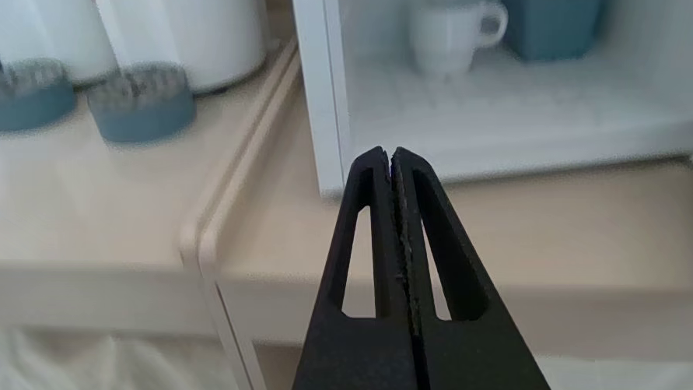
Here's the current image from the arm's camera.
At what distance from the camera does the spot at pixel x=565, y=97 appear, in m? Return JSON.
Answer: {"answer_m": 0.487}
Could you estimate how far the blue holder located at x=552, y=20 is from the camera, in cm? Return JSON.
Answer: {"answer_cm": 51.7}
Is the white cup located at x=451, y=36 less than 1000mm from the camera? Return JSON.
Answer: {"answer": true}
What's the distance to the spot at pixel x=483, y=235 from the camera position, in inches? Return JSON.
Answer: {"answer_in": 16.6}
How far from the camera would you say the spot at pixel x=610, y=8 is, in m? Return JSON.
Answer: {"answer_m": 0.526}
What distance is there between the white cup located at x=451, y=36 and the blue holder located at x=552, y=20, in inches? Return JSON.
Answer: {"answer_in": 4.3}
